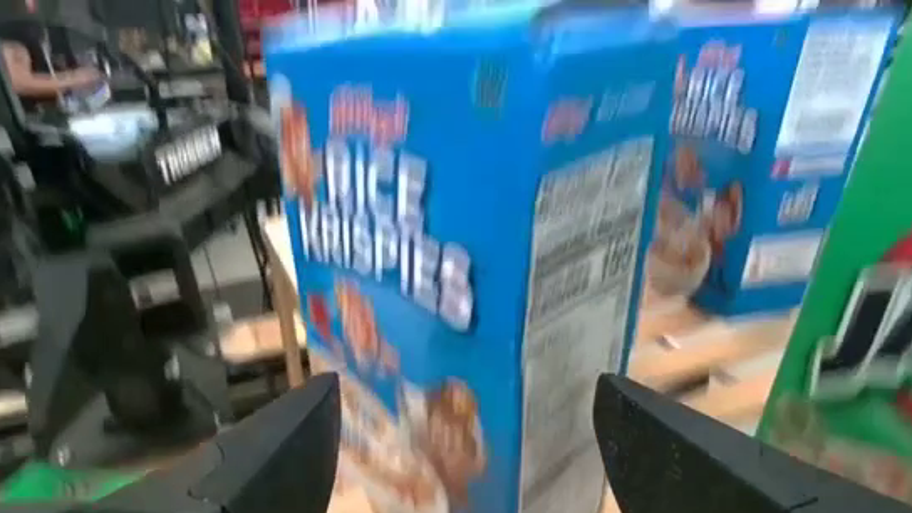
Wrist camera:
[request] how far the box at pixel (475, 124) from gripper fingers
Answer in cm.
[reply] 5.3 cm
